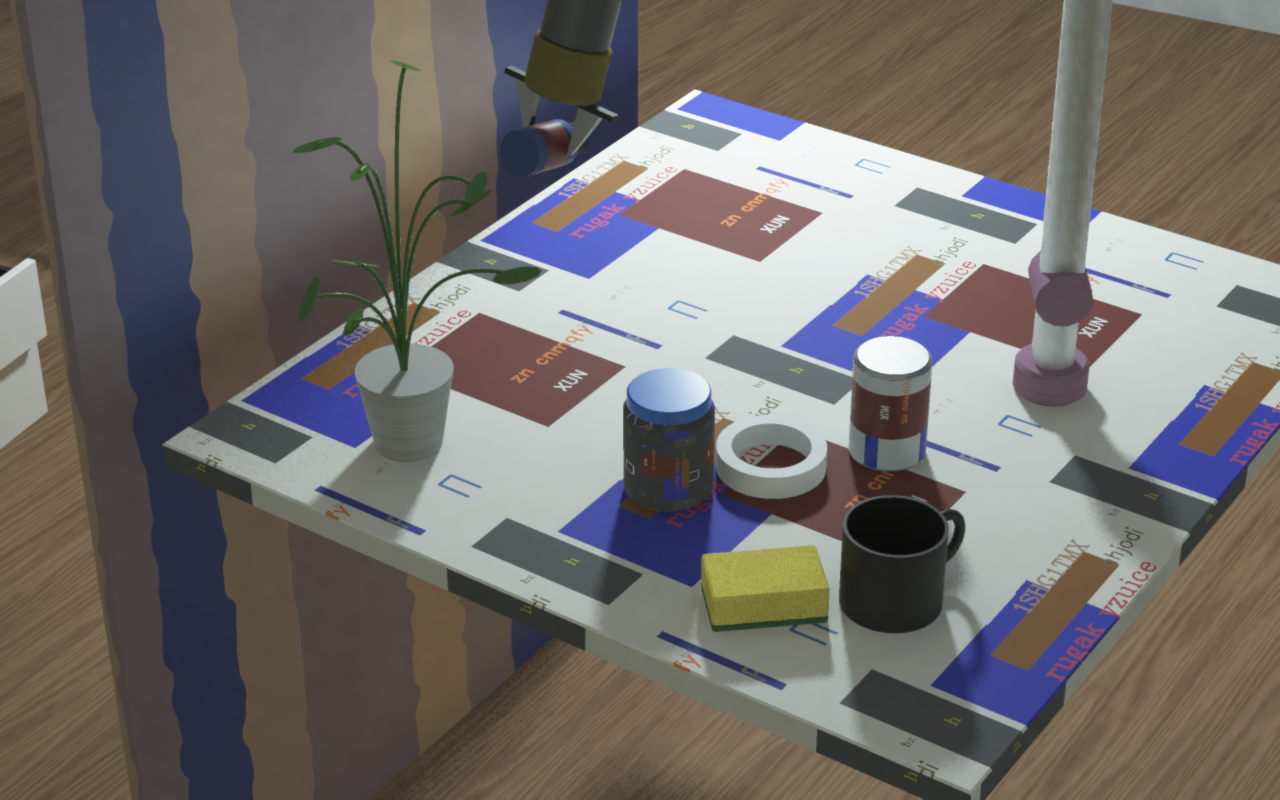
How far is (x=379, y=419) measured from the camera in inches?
91.91

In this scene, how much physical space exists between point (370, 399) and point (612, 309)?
1.204ft

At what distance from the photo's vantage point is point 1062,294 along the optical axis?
2.375m

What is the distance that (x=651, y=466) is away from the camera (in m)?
2.264

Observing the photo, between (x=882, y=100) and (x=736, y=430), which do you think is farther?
(x=882, y=100)

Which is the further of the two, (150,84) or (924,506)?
(150,84)

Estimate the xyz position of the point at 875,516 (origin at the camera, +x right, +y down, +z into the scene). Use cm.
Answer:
(20.7, 10.3, 218.1)

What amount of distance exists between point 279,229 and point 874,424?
0.683 metres

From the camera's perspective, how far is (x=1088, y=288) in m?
2.371

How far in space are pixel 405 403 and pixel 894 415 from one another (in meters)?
0.456

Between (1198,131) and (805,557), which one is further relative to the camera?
(1198,131)

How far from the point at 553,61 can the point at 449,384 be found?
32.1 centimetres

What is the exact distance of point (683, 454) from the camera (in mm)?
2255

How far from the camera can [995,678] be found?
2.093m

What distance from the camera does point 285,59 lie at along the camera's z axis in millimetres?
2508

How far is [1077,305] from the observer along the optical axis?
93.76 inches

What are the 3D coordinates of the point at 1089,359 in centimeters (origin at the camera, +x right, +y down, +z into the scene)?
(45.6, -4.1, 251.5)
